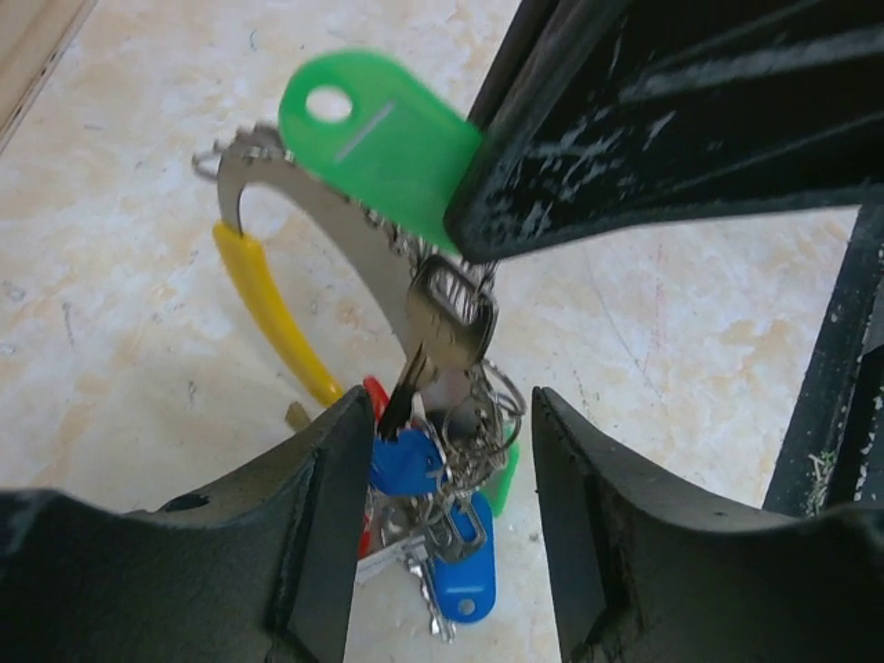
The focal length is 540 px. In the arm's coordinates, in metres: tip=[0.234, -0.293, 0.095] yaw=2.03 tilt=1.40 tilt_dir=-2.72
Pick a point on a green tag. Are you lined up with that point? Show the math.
Green tag: at (401, 152)
Spot straight below the gripper: (452, 401)
Offset right in the picture ≈ -0.024 m
Offset up in the picture ≈ 0.004 m
Picture right, in the arm's axes = (cos(yaw), sin(yaw)) = (cos(2.03), sin(2.03)) = (-0.443, 0.896)
Picture up, in the arm's axes = (-sin(yaw), cos(yaw)) = (-0.896, -0.443)
Move = offset right · picture right + offset up · picture up = -0.024 · (-0.443, 0.896) + 0.004 · (-0.896, -0.443) = (0.007, -0.023) m
New position = tip + move = (0.234, -0.293) + (0.007, -0.023) = (0.241, -0.316) m
Distance to move = √(0.007² + (-0.023)²) = 0.024 m
Lined up (within 0.02 m)? 0.024 ≥ 0.02, so no
